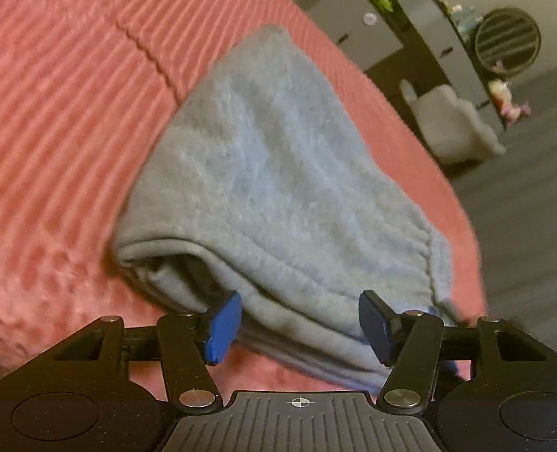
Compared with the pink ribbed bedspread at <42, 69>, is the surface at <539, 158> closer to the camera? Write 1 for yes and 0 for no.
0
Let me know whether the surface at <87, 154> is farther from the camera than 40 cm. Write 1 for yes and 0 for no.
0
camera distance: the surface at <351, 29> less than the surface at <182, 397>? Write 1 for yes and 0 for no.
0
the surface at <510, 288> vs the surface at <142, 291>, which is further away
surface at <510, 288>
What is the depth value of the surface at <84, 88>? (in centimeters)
19.8
